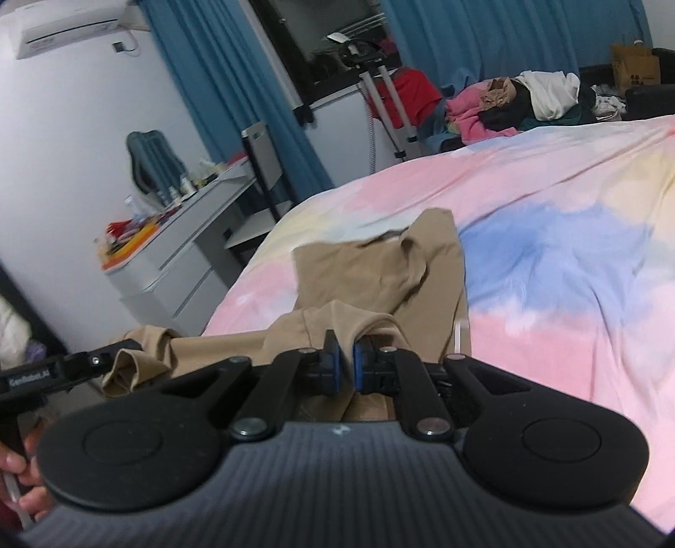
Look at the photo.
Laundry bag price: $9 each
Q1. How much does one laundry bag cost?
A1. $9

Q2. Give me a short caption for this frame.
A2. Gripper holding tan fabric in a bedroom

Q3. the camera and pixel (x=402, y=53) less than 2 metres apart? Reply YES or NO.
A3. YES

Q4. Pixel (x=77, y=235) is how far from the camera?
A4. Somewhere near 1.1 metres.

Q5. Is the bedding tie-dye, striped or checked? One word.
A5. Tie-dye

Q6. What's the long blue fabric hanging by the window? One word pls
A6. Curtain

